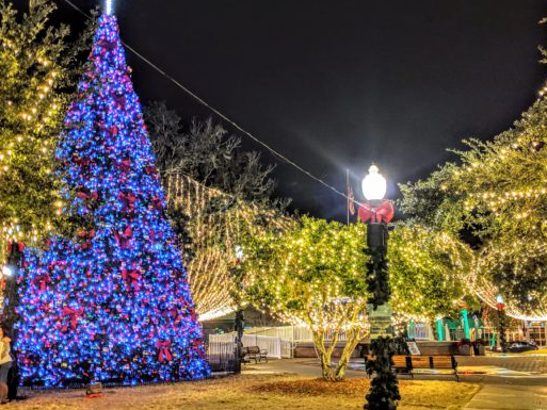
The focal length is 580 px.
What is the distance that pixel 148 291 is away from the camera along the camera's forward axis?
1787 centimetres

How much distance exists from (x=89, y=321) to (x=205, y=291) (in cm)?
1680

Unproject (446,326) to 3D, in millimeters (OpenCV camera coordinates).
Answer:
(14508, 10227, 48582)

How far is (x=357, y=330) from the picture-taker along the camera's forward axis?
19095 millimetres

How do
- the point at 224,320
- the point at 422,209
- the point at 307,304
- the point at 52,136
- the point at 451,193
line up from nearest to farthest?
the point at 52,136, the point at 307,304, the point at 451,193, the point at 422,209, the point at 224,320

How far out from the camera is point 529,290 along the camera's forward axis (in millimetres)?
39095

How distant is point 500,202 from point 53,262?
43.1 feet

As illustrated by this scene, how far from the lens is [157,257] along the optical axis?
1841cm

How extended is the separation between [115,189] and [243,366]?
38.2ft

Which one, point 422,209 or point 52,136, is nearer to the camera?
point 52,136

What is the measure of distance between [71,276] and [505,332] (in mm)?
39826

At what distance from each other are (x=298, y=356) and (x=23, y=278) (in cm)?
1858

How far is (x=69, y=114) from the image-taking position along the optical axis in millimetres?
17036

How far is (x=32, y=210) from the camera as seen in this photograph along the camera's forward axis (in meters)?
10.3

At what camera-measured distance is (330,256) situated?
1677 centimetres

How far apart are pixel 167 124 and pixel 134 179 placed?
78.8 ft

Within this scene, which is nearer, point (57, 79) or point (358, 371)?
point (57, 79)

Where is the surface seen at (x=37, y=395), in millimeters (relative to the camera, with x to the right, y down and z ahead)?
(-6269, 5079, 15228)

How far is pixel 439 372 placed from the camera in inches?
896

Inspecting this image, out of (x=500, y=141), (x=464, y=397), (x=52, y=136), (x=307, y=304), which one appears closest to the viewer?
(x=52, y=136)

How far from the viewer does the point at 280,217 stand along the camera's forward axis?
1482 inches

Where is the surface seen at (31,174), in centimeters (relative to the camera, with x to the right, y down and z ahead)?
(-426, -54, 1020)

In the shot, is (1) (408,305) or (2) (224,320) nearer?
(1) (408,305)
